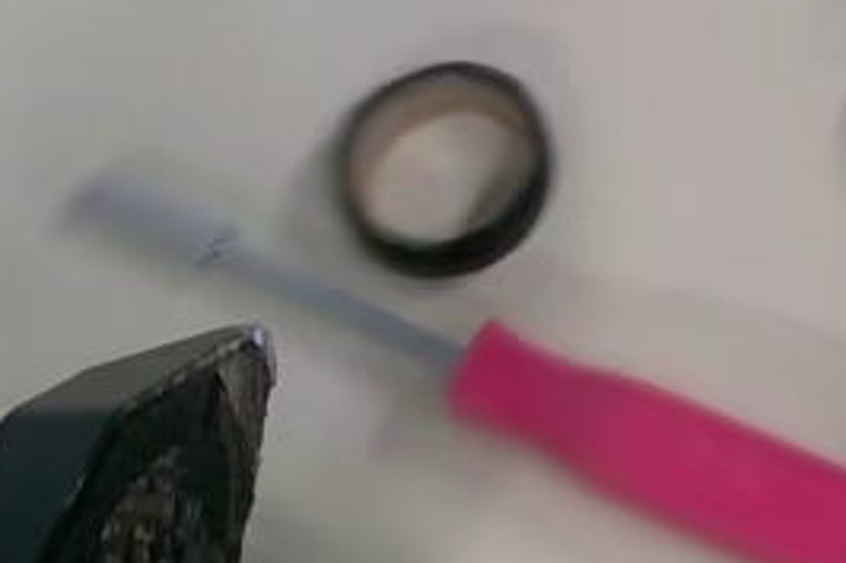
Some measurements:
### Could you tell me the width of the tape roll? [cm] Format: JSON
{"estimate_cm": 4.0}

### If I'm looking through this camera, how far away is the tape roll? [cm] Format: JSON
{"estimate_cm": 23.6}

